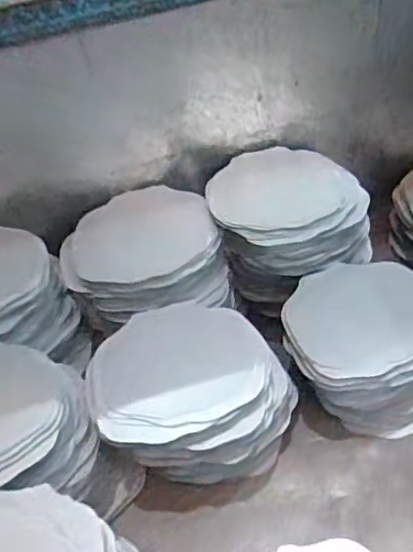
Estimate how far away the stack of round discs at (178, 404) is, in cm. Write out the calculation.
Opposite edges: (86, 393), (298, 393)
Real span: about 21.8 cm
Span in pixels = 298 - 86 = 212 px
Focal length: about 620 px
Depth = focal length * real span / span in pixels = 620 * 21.8 / 212 = 63.8 cm
